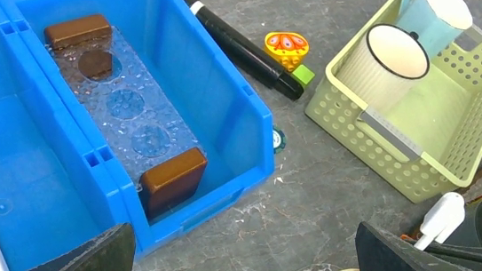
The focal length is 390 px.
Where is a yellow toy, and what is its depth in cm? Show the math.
Position in the image: (287, 46)
Edge pixels: (271, 33), (301, 59)
Span in the image = sqrt((301 - 271)^2 + (59 - 33)^2) = 40 px
True span: about 5.3 cm
Distance from the camera = focal length * true span / span in the image = 390 * 5.3 / 40 = 51.7 cm
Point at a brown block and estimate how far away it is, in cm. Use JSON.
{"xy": [169, 181], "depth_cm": 32.4}
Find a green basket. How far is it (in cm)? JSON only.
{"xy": [452, 117], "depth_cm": 59.0}
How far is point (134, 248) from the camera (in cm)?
14.9
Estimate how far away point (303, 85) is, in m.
0.502
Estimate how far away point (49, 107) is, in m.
0.290
